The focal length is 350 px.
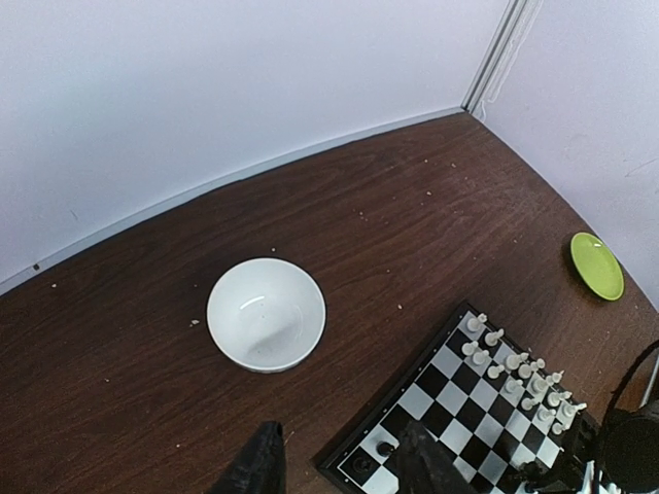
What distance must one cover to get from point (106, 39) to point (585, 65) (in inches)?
32.72

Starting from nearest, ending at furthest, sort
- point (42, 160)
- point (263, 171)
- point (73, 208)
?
1. point (42, 160)
2. point (73, 208)
3. point (263, 171)

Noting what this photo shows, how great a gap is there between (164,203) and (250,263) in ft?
0.685

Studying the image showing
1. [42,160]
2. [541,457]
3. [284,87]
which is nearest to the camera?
[42,160]

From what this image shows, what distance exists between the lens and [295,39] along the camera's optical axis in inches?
15.88

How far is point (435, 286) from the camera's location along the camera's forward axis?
463 mm

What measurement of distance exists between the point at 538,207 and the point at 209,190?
0.605 m

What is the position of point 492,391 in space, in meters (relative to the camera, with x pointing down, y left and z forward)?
(0.163, -0.187, 0.374)

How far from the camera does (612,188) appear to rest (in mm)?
601

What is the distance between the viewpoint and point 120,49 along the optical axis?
0.272 metres

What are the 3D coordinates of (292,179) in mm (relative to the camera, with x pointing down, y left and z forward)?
(-120, 71, 525)

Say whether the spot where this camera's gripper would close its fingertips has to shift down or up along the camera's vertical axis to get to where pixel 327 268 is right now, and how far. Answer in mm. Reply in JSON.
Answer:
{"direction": "up", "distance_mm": 39}

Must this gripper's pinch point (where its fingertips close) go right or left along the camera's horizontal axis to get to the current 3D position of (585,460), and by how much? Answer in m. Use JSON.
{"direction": "right", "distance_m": 0.226}

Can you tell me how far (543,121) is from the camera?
2.231 feet

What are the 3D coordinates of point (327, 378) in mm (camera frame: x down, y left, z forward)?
(134, 12, 370)

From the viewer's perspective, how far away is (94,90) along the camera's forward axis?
0.284 metres

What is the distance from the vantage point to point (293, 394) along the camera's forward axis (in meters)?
0.353

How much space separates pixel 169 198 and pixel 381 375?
0.388 metres

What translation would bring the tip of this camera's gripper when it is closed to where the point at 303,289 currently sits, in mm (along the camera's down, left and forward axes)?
(-19, 38, 270)

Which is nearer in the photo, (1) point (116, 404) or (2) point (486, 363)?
(1) point (116, 404)

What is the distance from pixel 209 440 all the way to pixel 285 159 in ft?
1.405

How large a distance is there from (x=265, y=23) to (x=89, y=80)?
22.0cm

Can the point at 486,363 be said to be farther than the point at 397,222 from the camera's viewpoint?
No

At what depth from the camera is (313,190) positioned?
51.9 centimetres

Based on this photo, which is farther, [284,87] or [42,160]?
[284,87]

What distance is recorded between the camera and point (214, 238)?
44.2 cm

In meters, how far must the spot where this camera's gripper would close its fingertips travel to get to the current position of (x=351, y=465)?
0.264
